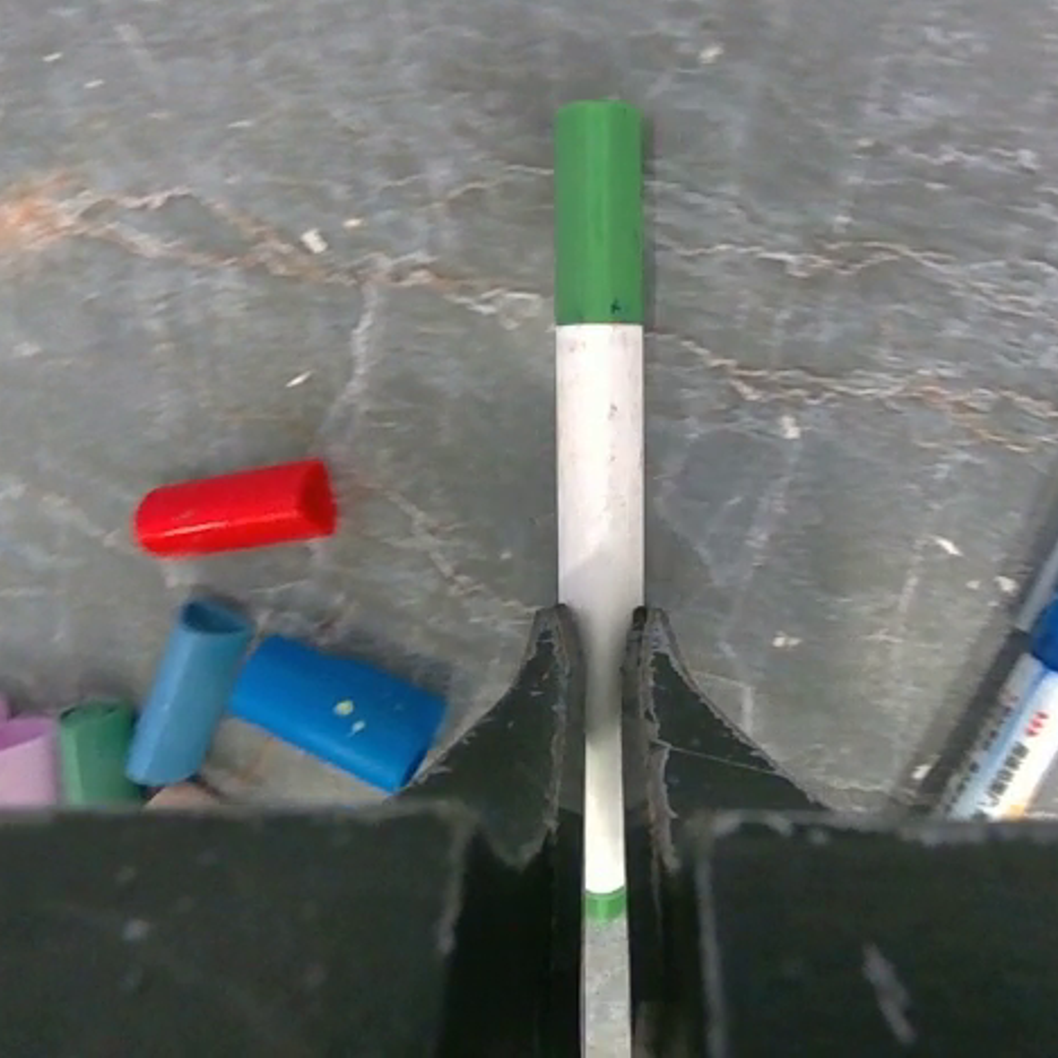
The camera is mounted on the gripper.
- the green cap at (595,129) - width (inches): 0.5
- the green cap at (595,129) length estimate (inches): 1.2
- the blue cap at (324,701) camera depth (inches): 6.0
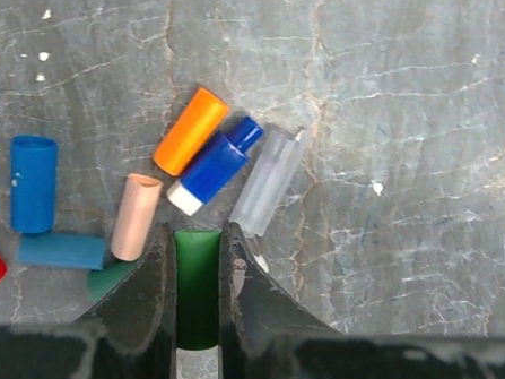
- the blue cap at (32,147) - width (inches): 0.6
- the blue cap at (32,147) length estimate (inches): 1.3
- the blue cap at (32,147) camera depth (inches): 6.3
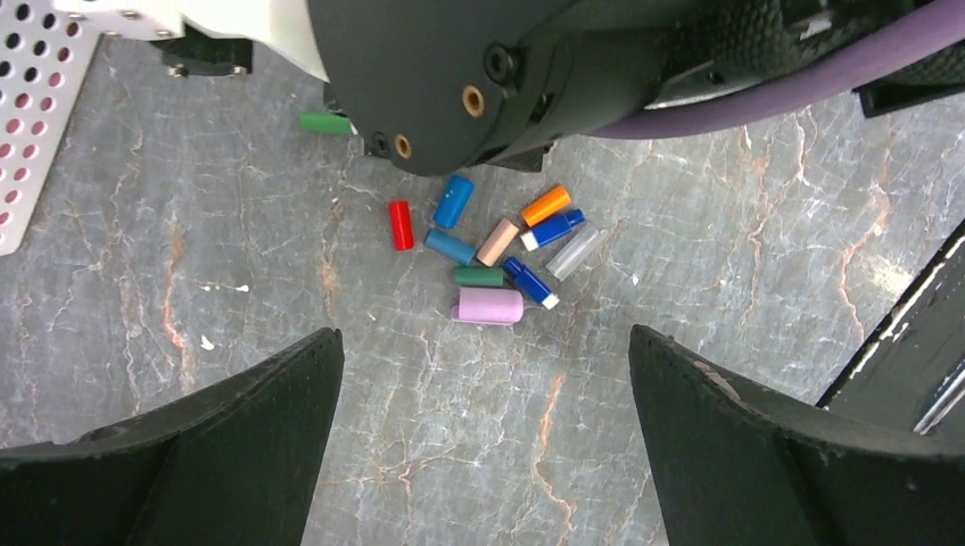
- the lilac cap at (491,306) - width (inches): 0.9
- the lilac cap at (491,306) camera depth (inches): 11.9
